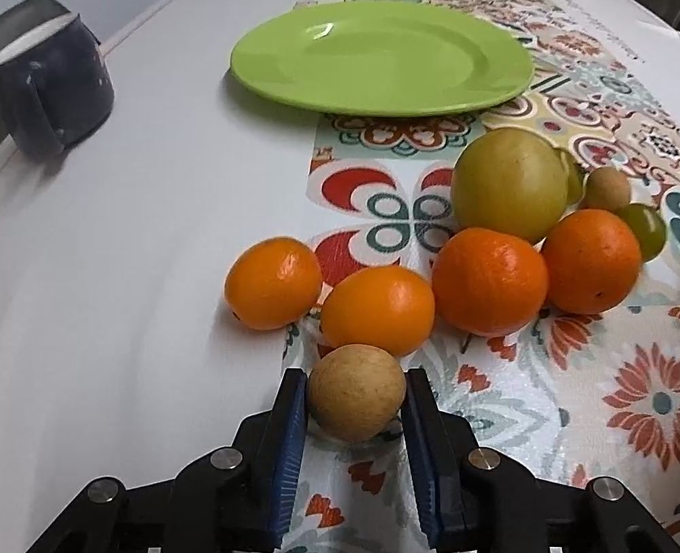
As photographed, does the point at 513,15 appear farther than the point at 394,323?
Yes

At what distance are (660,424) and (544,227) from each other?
0.092 metres

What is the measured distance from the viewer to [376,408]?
106mm

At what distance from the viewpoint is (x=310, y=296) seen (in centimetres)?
14.3

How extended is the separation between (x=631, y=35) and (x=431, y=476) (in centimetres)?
60.6

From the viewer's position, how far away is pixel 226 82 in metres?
0.280

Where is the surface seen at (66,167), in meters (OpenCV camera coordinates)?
(-0.188, -0.074, 0.234)

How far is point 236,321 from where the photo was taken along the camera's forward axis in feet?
0.516

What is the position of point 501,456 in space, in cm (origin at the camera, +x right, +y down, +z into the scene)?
(3.2, 3.6, 7.4)

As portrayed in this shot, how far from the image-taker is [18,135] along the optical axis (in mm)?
216

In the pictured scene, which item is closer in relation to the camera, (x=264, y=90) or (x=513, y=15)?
(x=264, y=90)

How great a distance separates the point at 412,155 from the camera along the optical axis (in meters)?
0.214

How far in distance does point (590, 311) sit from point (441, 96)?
6.14 inches

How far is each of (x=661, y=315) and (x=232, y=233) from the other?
0.657 ft

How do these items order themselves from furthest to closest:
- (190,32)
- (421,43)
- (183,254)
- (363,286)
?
(190,32)
(421,43)
(183,254)
(363,286)

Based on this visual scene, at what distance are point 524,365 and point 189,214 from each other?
0.164 meters

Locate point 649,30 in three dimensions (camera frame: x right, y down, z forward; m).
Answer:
(0.469, -0.378, 0.422)

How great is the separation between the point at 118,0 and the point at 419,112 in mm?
1330

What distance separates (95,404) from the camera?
137 mm

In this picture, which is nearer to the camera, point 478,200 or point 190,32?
point 478,200

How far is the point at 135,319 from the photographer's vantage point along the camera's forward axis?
159 millimetres

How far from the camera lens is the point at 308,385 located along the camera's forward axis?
0.115m

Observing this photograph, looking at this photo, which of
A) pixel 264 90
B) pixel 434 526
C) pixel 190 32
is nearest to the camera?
pixel 434 526
